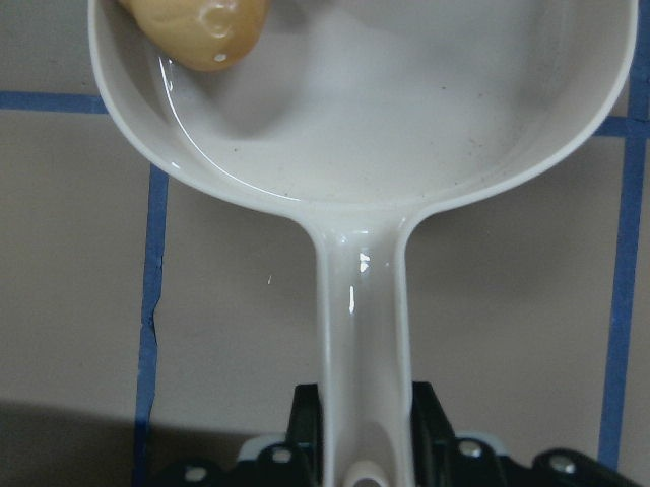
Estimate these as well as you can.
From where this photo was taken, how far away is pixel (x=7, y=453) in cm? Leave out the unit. 26.1
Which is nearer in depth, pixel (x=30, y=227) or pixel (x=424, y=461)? pixel (x=424, y=461)
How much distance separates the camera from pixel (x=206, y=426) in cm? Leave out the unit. 25.1
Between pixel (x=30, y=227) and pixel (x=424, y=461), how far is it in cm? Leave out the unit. 23.8
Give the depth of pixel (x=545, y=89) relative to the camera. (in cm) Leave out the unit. 21.7
